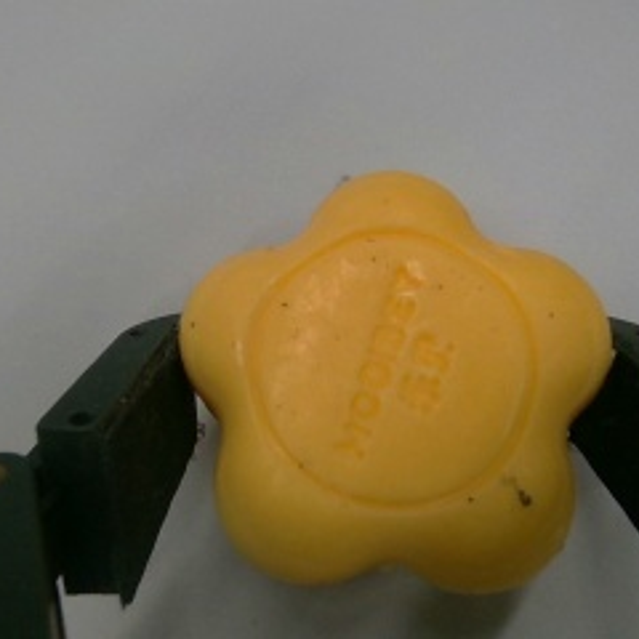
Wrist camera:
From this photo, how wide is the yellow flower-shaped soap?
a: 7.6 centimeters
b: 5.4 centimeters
b: 5.4 centimeters

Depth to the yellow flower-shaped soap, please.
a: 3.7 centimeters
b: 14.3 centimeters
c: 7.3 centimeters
c: 7.3 centimeters

